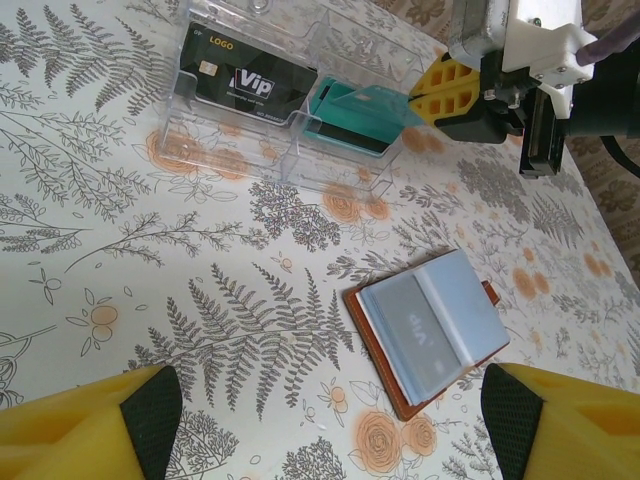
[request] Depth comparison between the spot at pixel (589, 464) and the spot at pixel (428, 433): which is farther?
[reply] The spot at pixel (428, 433).
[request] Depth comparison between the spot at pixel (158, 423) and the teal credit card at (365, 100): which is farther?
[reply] The teal credit card at (365, 100).
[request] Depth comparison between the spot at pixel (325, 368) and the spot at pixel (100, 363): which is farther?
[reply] The spot at pixel (325, 368).
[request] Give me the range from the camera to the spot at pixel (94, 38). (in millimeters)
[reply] 290 millimeters.
